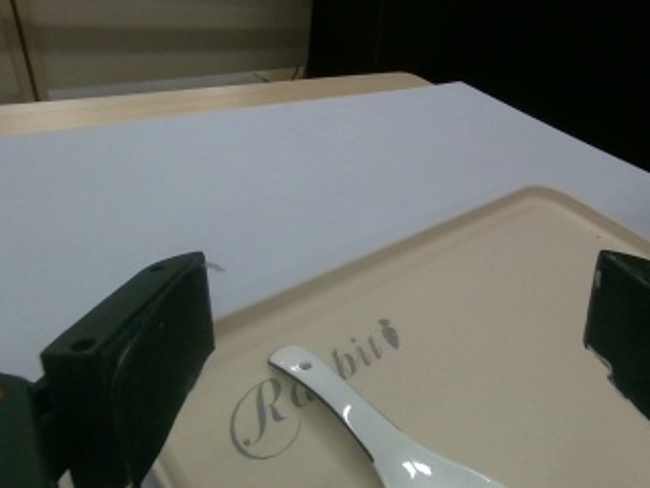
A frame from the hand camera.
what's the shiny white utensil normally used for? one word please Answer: eating
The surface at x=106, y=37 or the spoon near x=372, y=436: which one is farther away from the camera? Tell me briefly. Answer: The surface at x=106, y=37, I'd say.
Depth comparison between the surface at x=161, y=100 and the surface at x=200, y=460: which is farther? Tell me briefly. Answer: The farther one is the surface at x=161, y=100.
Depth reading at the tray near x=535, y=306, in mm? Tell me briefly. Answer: 273 mm.
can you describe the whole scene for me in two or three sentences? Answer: a glossy white spoon lies on a cream tray with grey lettering on it, and the tray sits on a pale sheet covering a light wooden table. two dark gripper fingers come in from the left and right sides. the background is dim, with a black area at the upper right.
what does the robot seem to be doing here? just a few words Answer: reaching toward a spoon
